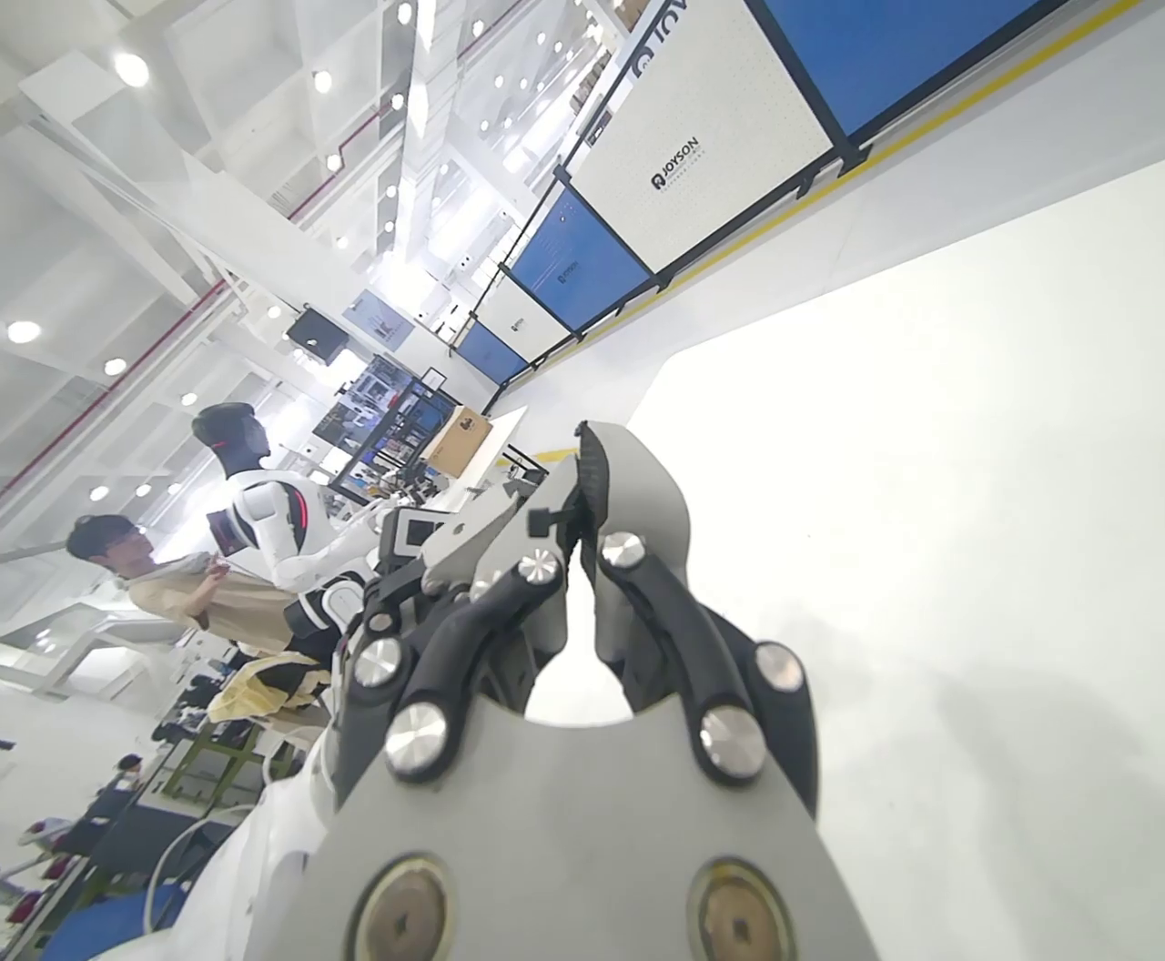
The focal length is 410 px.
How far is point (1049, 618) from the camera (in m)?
0.196
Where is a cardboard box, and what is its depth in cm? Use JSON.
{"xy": [455, 445], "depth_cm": 182.2}
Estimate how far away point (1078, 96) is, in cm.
120.7
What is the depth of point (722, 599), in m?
0.341
